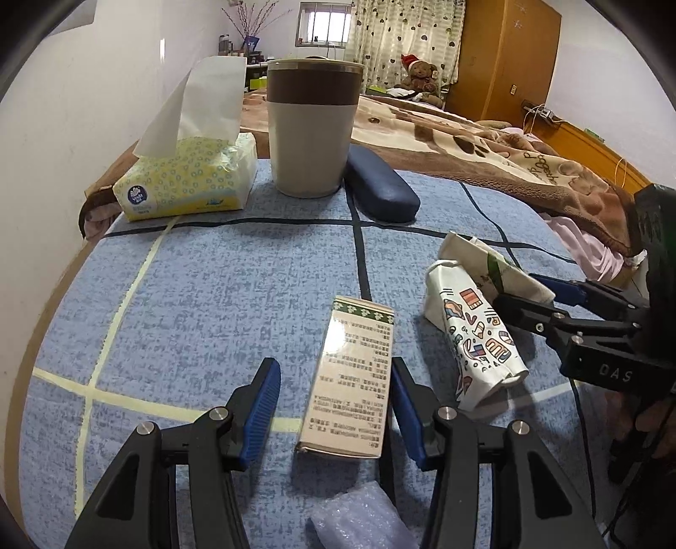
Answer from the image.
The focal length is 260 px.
Work out which of the case seen at 380,190 and the point at 519,346 is closer to the camera.
The point at 519,346
Work out which of the small box seen at 353,380 and the bedcover seen at 211,304 is closer to the camera.
The small box
Work out which of the point at 478,385 and the point at 357,279 is closer to the camera.
The point at 478,385
Work out which of the point at 158,185 and the point at 170,476 is closer to the camera.
The point at 170,476
Could you estimate how far the point at 164,176 is from the camera? (in inches) No need to be exact.
7 inches
Compute the norm of the vector from the small box seen at 353,380 to the case seen at 380,190. (in inches) No need to be exact.
7 inches
If you stretched a string from the bedcover seen at 211,304 straight to the point at 164,176, how long would it be? (in inches) No need to be exact.
5 inches
